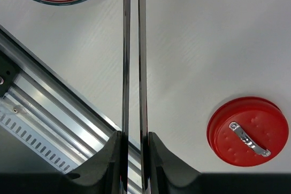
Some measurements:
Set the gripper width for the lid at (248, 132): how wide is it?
About 10.5cm, judging by the image.

